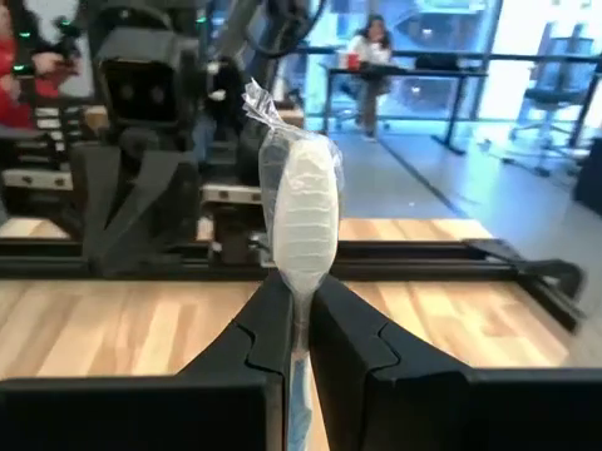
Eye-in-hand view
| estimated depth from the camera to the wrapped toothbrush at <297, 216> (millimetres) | 92 |
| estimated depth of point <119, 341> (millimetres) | 391 |
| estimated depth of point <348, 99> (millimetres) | 4002 |
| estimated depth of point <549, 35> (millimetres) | 4098 |
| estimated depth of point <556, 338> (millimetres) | 451 |
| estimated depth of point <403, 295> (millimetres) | 501 |
